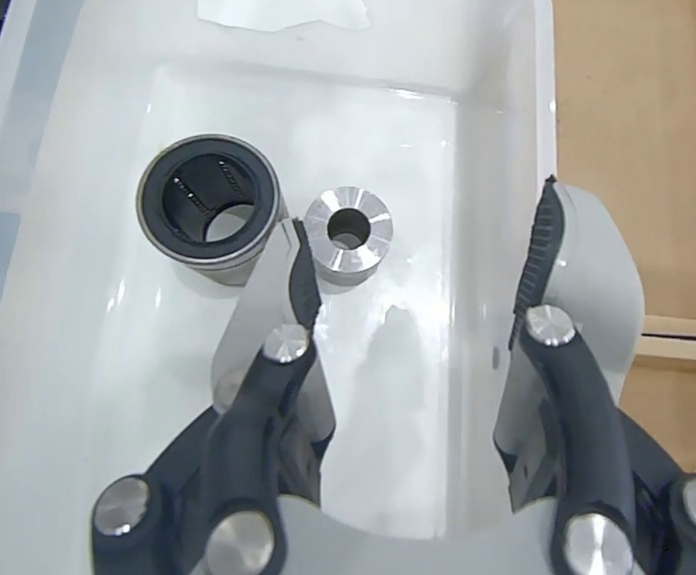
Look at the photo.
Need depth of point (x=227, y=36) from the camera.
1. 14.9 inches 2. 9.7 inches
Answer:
2
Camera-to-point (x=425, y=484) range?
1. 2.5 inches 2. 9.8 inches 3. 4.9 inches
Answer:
2
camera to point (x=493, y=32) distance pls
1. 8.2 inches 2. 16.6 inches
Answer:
1
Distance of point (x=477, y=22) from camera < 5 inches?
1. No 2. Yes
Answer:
1
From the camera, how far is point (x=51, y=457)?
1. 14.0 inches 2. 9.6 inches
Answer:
2
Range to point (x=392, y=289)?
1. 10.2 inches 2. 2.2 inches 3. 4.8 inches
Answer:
1
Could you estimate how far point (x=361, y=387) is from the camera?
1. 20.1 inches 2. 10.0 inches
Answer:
2
